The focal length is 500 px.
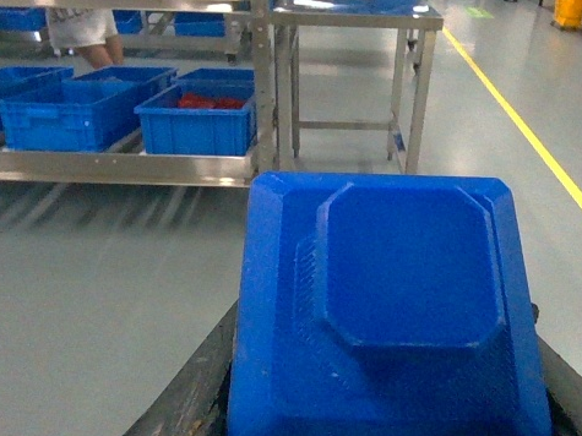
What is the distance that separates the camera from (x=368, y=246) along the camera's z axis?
0.067 m

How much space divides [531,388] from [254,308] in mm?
39

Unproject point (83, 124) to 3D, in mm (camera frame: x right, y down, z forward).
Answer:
(-654, -299, 1627)

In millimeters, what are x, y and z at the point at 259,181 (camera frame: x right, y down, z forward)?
(-5, -6, 78)

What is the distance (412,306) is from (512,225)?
0.024m

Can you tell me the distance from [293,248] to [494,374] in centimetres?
3.4

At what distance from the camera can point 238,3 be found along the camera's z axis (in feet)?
4.439

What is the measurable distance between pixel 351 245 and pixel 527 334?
0.091 ft

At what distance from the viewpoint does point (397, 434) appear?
6.4 cm

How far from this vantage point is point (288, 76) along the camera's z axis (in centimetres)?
164.4

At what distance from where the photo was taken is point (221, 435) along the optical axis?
2.50 inches

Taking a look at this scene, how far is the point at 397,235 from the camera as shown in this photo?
0.068m

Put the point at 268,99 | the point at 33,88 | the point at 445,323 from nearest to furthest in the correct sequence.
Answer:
1. the point at 445,323
2. the point at 268,99
3. the point at 33,88

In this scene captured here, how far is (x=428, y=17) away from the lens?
1.494 metres

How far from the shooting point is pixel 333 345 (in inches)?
2.54

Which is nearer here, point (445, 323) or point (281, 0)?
point (445, 323)

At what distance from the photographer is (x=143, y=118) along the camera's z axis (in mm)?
1580

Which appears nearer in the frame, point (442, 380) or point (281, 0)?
point (442, 380)

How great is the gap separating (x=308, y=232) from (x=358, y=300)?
14 millimetres

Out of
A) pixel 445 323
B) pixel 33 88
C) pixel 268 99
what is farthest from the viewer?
pixel 33 88

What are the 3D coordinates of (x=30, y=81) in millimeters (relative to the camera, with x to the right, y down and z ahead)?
(-1017, -537, 2013)

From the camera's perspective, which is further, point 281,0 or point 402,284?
point 281,0
